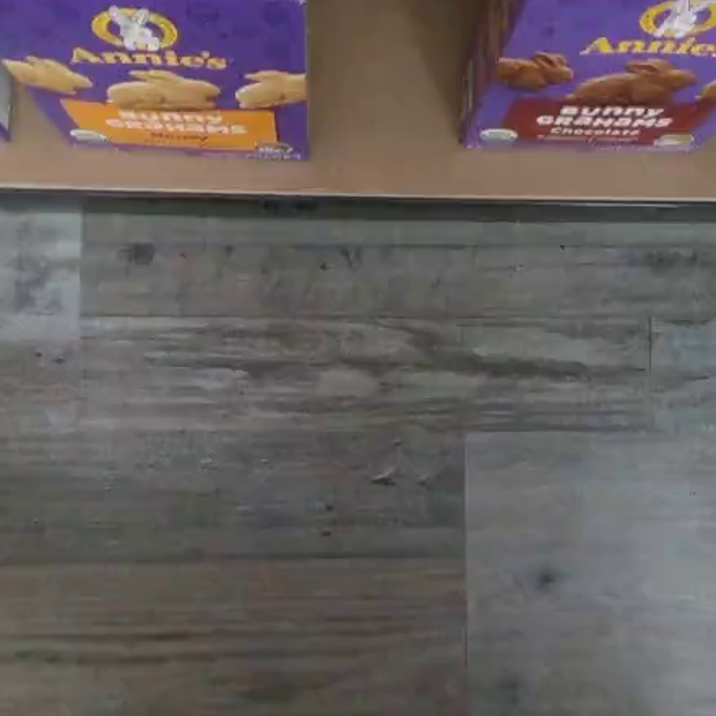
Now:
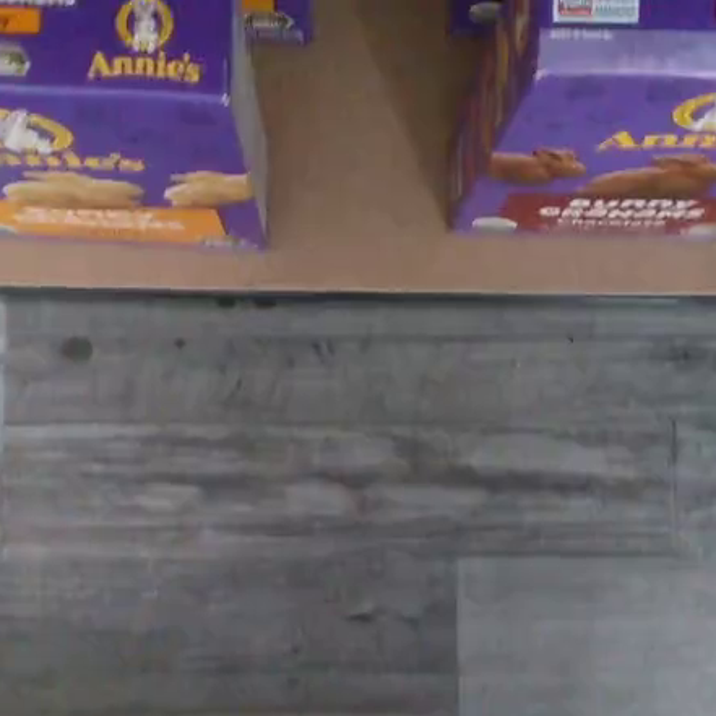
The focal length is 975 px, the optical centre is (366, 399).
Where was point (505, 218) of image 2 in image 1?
[508, 129]
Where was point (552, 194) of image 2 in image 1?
[547, 101]
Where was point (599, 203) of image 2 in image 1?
[585, 111]
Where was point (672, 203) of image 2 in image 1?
[645, 111]
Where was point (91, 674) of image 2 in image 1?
[155, 527]
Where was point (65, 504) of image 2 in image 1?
[132, 384]
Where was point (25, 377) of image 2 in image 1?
[97, 277]
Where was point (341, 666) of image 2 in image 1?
[366, 522]
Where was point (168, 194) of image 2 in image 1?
[238, 94]
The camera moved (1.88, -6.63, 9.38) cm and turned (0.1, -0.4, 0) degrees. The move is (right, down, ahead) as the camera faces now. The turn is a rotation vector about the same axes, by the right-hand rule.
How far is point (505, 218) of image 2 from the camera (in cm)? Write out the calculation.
In image 1: (508, 129)
Lens distortion: small
Without the rotation = (508, 129) rotated by (-0.1, 0.4, 0) degrees = (515, 131)
Parallax in y = 131 - 218 = -87 px
Pixels from centre = 131 - 399 = -268 px
Depth = (focal length * move down - pixels from centre * move ahead) / parallax = (975 * (-6.63) - (-268) * 9.38) / (-87) = (-6464.25 - (-2513.84)) / (-87) = -3950.41 / (-87) = 45.4 cm
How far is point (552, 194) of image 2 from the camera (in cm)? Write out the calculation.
In image 1: (547, 101)
Lens distortion: small
Without the rotation = (547, 101) rotated by (-0.1, 0.4, 0) degrees = (554, 102)
Parallax in y = 102 - 194 = -92 px
Pixels from centre = 102 - 399 = -297 px
Depth = (focal length * move down - pixels from centre * move ahead) / parallax = (975 * (-6.63) - (-297) * 9.38) / (-92) = (-6464.25 - (-2785.86)) / (-92) = -3678.39 / (-92) = 40.0 cm
